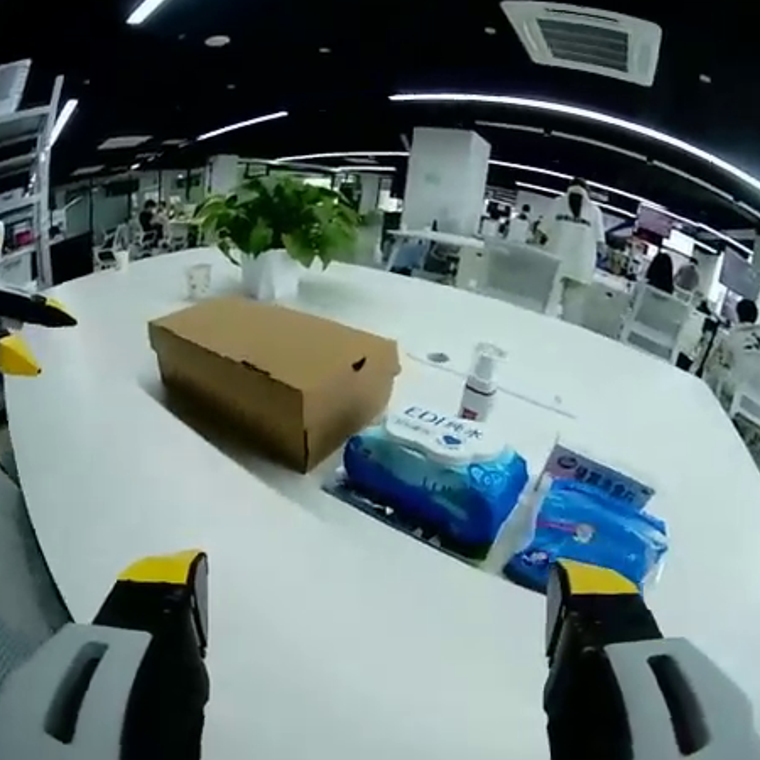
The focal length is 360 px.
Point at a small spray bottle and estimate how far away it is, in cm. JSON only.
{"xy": [478, 399], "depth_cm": 33.5}
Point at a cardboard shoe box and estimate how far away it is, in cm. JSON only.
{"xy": [294, 379], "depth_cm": 29.6}
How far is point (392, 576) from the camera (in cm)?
24.2
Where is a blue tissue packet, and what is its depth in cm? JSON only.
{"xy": [424, 463], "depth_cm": 27.2}
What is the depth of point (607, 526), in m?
0.223
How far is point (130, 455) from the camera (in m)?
0.311
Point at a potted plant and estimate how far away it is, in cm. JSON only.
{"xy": [282, 223], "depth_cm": 68.3}
